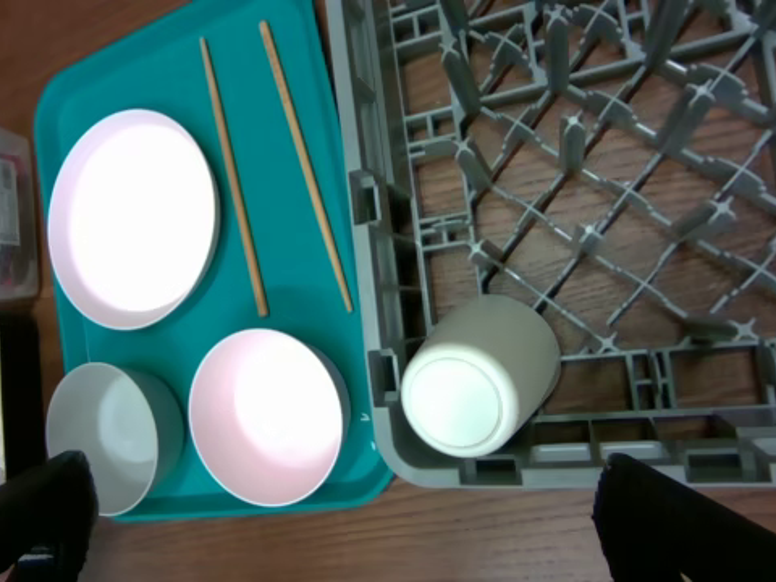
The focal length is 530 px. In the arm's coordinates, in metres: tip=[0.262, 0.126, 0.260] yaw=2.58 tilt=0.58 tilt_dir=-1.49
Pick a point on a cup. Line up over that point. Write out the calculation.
Cup: at (477, 380)
Spot straight below the gripper: (467, 374)
Offset right in the picture ≈ 0.004 m
Offset up in the picture ≈ -0.002 m
Picture right, in the arm's axes = (cos(yaw), sin(yaw)) = (cos(2.58), sin(2.58)) = (-0.846, 0.533)
Picture up, in the arm's axes = (-sin(yaw), cos(yaw)) = (-0.533, -0.846)
Move = offset right * picture right + offset up * picture up = 0.004 * (-0.846, 0.533) + (-0.002) * (-0.533, -0.846) = (-0.002, 0.004) m
New position = tip + move = (0.262, 0.126) + (-0.002, 0.004) = (0.260, 0.130) m
Distance to move = sqrt((-0.002)^2 + 0.004^2) = 0.004 m
Lined up before the move (within 0.02 m)? 0.004 < 0.02, so yes
